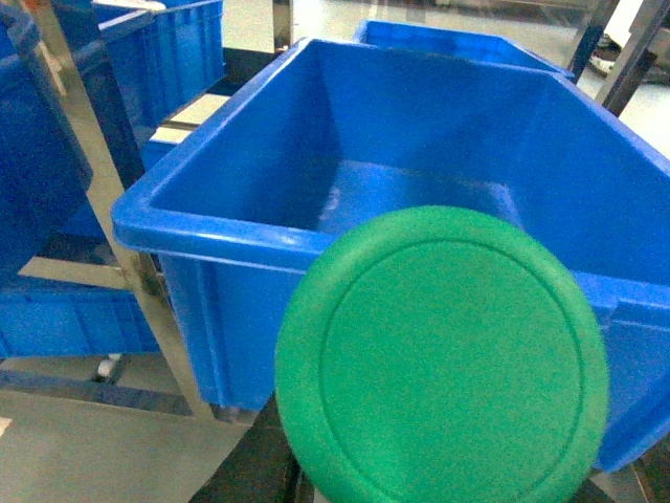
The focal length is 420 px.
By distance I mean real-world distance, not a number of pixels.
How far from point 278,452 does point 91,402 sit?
0.847m

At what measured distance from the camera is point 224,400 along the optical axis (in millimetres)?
303

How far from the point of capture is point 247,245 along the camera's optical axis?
0.616ft

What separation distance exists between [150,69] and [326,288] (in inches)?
27.64

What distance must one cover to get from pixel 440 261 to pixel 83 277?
1.518ft

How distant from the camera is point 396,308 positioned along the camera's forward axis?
6.8 centimetres

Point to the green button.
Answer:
[445, 362]

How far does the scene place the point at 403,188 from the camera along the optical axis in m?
0.619

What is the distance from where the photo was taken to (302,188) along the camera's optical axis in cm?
58.4

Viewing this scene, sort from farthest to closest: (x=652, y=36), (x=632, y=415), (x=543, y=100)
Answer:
(x=652, y=36) > (x=543, y=100) > (x=632, y=415)

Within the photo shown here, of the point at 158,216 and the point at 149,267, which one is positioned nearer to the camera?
the point at 158,216

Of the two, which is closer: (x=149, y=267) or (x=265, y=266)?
(x=265, y=266)

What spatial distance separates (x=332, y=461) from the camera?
2.55 inches

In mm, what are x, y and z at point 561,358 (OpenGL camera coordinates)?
(35, -16, -66)

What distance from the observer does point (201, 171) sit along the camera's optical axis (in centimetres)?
26.1

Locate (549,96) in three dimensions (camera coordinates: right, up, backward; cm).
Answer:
(27.6, 22.0, -55.8)

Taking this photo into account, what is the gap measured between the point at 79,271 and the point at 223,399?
0.242m

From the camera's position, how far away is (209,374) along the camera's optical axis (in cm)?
27.8
